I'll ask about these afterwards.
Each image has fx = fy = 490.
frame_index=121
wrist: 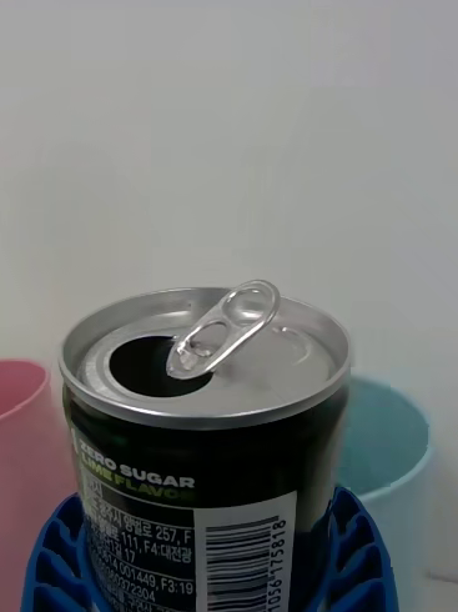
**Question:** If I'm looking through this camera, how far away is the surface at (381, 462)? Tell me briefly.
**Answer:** Looks like 37.3 cm.

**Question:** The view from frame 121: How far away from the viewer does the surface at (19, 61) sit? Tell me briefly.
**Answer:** It's 44.3 cm away.

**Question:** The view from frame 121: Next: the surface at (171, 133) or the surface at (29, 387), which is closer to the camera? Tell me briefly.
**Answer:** Closer: the surface at (171, 133)

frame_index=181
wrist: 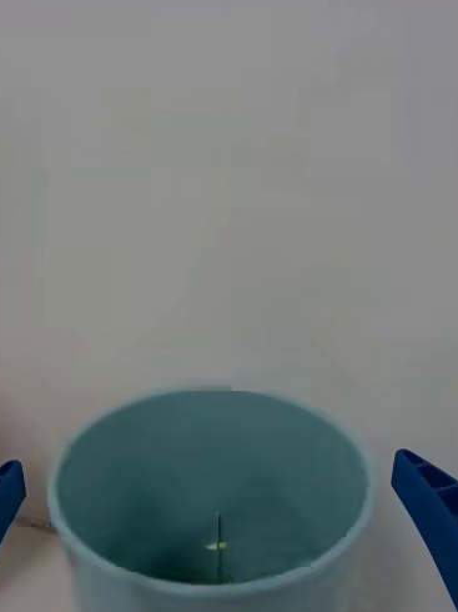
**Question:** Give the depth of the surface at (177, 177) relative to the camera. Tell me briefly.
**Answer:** 34.0 cm, roughly.

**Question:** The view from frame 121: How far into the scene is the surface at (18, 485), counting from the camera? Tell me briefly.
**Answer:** Around 39.1 cm.

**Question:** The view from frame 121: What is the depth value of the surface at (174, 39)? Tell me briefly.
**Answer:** It's about 39.1 cm away.

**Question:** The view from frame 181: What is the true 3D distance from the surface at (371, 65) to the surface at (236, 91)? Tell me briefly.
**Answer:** Best guess: 8.0 cm.

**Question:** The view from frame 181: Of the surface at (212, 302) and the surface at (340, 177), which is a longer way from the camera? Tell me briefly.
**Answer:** Probably the surface at (212, 302).

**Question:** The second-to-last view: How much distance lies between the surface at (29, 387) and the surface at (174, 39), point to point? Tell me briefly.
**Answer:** The distance is about 34.2 cm.

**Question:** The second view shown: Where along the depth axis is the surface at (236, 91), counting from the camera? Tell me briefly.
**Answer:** It's roughly 31.3 cm from the lens.

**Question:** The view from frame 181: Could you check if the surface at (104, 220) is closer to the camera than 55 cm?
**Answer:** Yes.

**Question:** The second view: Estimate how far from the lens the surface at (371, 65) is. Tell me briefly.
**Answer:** Close to 28.8 cm.

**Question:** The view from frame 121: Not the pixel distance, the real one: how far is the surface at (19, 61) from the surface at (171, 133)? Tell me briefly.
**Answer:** Best guess: 16.4 cm.

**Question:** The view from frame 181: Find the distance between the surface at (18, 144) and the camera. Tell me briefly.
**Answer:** I'd estimate 36.9 cm.

